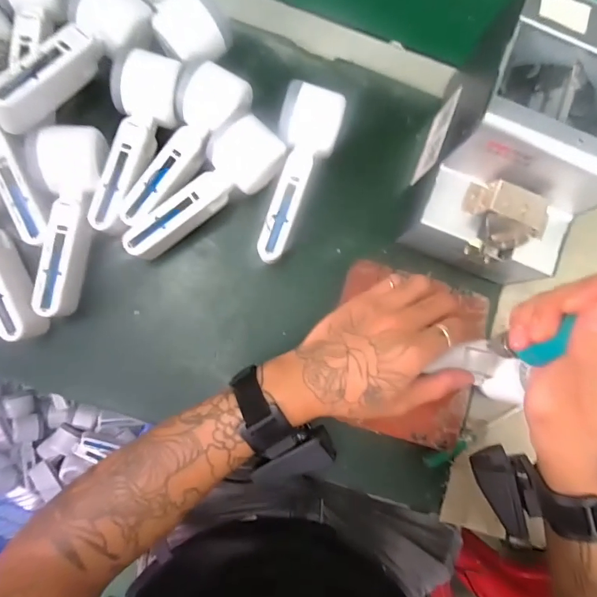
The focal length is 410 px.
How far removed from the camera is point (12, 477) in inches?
33.40

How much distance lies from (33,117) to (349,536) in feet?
1.856

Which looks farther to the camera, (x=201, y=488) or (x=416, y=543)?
(x=416, y=543)

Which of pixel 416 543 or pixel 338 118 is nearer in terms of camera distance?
pixel 338 118

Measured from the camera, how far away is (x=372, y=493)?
397 millimetres

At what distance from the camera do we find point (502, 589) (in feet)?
2.503

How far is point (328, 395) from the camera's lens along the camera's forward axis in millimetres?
313

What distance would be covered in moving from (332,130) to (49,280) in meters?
0.275

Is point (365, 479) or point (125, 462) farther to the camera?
point (365, 479)

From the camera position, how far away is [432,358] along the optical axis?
0.307 metres

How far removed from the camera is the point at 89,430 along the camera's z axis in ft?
2.812

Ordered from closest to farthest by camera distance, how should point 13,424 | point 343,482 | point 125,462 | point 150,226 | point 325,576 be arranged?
1. point 125,462
2. point 150,226
3. point 343,482
4. point 325,576
5. point 13,424

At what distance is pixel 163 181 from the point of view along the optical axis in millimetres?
361

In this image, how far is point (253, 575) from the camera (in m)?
0.425

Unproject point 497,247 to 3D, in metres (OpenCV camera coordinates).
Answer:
(0.167, -0.043, 0.346)

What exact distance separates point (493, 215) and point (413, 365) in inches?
5.37

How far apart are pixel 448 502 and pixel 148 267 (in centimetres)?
36.6

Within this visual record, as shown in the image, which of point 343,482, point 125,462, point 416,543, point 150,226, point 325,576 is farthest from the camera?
point 416,543

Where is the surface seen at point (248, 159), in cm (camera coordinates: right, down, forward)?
(-4.5, -12.5, 37.0)

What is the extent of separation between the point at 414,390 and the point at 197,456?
6.90 inches

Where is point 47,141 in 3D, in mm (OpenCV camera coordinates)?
(-208, -130, 342)

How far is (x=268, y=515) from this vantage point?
507 mm

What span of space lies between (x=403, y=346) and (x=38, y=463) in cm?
88.0
